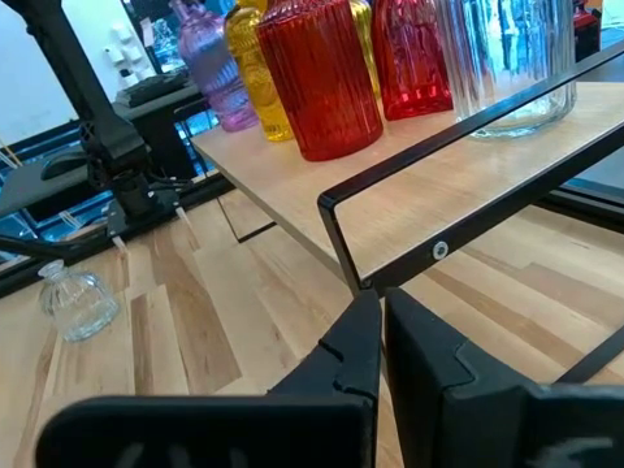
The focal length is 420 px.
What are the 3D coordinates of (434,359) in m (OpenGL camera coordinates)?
(0.020, -0.020, -0.067)

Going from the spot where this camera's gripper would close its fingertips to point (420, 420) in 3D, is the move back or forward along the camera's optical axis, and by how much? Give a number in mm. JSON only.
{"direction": "back", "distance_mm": 39}

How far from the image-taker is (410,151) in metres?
0.148

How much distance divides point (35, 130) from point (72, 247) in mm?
2409

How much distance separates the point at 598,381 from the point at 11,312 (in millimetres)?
706

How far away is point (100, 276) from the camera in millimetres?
622

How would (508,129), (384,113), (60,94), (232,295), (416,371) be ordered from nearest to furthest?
(416,371) → (508,129) → (384,113) → (232,295) → (60,94)

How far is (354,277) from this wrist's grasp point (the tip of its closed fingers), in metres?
0.044

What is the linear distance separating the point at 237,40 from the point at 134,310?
0.333 m

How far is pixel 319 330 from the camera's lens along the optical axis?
362 mm

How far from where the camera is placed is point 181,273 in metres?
0.543

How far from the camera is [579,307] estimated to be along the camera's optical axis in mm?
287

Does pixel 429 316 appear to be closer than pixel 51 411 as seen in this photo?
Yes

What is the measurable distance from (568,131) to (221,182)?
25.62 inches

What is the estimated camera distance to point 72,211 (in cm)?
102.2

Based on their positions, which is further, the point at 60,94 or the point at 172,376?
the point at 60,94

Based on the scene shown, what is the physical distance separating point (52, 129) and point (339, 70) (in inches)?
116.07

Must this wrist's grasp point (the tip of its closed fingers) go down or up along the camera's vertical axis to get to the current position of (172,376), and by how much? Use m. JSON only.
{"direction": "down", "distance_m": 0.106}

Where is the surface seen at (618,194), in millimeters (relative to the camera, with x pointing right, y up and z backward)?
(278, 36, -363)

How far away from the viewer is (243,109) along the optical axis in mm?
436

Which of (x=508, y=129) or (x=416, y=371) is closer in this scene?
(x=416, y=371)

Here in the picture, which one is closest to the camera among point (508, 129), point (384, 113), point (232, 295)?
point (508, 129)

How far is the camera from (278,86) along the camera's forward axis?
274 millimetres

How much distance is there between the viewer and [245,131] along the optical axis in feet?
1.426

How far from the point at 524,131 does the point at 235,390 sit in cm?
27.4

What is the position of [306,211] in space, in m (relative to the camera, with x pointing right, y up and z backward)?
(-0.002, 0.012, -0.220)

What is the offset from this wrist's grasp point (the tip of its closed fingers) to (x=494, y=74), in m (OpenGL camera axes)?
(0.072, 0.097, -0.093)
